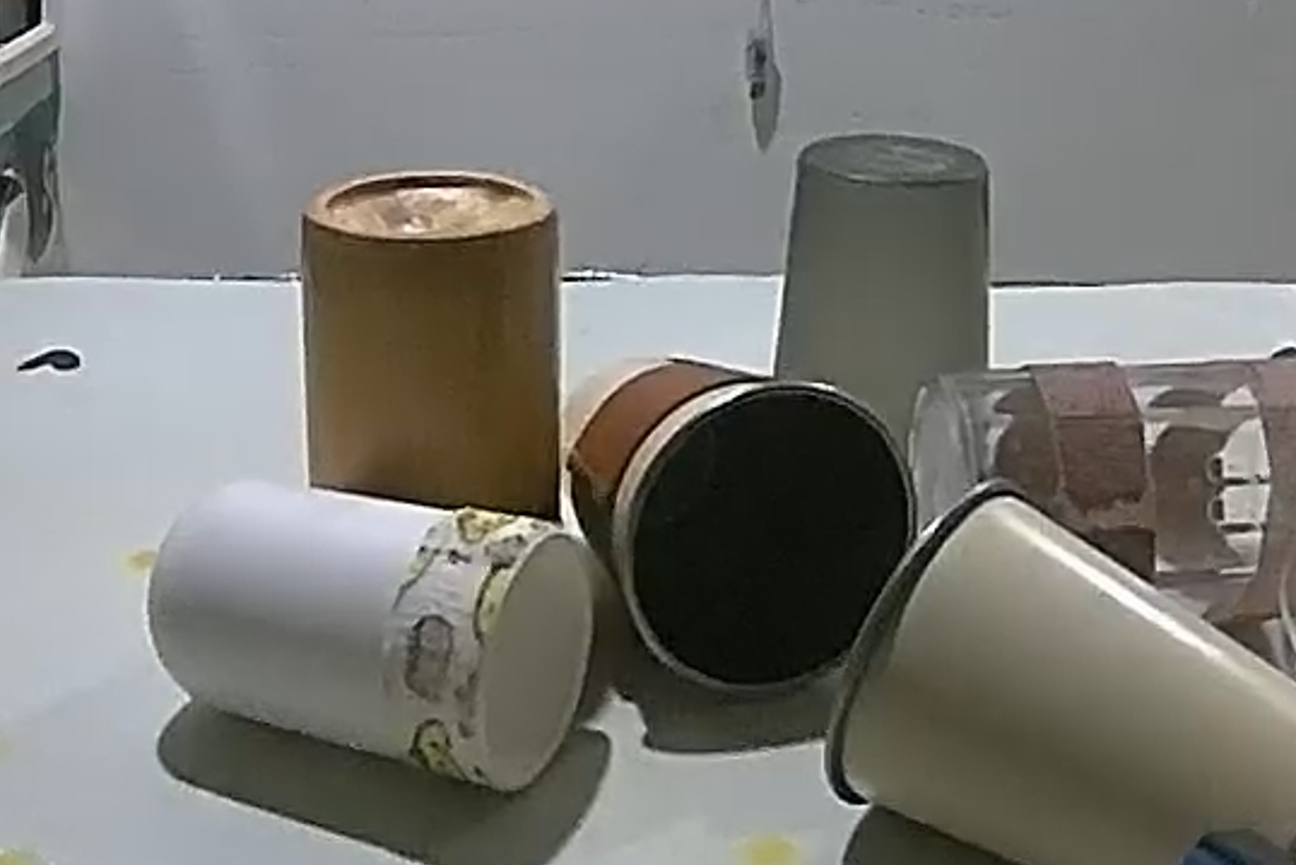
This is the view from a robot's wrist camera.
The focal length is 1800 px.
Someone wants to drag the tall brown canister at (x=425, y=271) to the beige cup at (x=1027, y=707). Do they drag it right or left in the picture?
right
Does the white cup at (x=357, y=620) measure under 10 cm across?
yes
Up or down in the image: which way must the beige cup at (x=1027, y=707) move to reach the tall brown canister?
up
